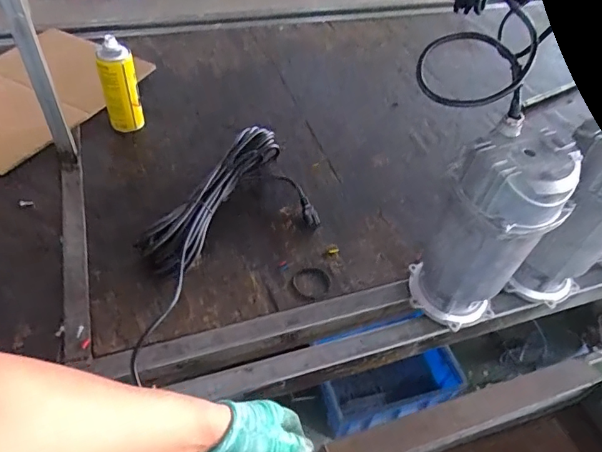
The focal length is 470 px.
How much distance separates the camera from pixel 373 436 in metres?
0.603

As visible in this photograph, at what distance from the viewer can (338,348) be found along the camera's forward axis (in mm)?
677

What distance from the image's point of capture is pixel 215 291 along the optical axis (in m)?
0.746

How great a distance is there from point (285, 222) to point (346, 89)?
1.659ft

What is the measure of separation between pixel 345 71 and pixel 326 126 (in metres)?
0.249

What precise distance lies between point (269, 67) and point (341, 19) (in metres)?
0.419

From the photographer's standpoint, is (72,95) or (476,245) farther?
(72,95)

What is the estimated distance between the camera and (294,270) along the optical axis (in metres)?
0.785

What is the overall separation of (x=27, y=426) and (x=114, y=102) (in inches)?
29.21

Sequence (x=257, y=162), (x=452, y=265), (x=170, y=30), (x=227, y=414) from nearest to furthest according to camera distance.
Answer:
(x=227, y=414), (x=452, y=265), (x=257, y=162), (x=170, y=30)

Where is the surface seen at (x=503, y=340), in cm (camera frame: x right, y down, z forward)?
(73.3, 41.4, 170.6)

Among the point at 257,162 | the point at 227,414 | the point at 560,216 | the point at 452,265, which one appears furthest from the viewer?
the point at 257,162

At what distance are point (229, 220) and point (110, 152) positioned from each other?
1.119 feet

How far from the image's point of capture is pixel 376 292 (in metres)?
0.747

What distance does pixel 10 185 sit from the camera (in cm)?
87.8

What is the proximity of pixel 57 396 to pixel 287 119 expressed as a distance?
2.765 feet

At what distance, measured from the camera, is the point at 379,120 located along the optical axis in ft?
3.668

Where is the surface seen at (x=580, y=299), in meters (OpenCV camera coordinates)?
(0.486, 0.129, 0.821)

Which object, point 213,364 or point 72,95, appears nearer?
point 213,364

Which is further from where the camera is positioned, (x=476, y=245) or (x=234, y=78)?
(x=234, y=78)

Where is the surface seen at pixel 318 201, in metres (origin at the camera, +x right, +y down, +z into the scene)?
(0.034, -0.047, 0.897)

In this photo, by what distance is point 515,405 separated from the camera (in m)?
0.652

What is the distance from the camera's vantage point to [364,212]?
0.894 meters
